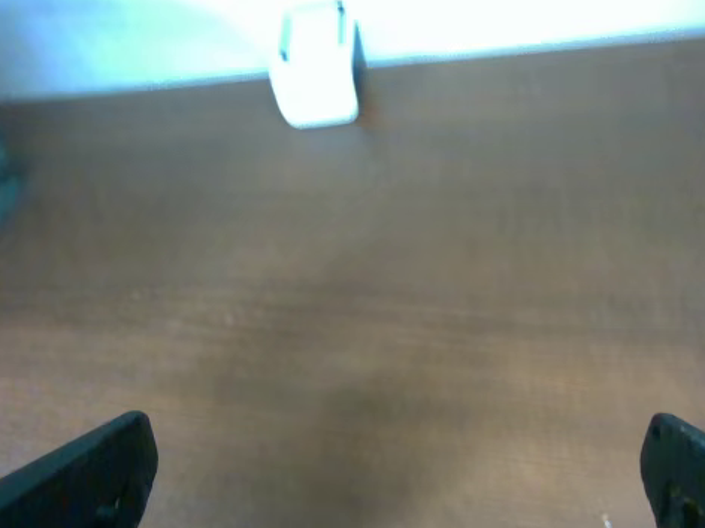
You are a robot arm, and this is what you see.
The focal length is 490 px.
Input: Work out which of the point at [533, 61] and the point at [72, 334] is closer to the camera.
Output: The point at [72, 334]
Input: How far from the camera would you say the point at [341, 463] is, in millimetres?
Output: 289 mm
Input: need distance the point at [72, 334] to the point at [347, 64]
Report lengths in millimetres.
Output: 368 mm
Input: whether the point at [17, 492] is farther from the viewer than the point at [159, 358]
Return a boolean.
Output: False
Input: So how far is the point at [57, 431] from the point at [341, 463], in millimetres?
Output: 214 mm
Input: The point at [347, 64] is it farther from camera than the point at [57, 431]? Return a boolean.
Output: True
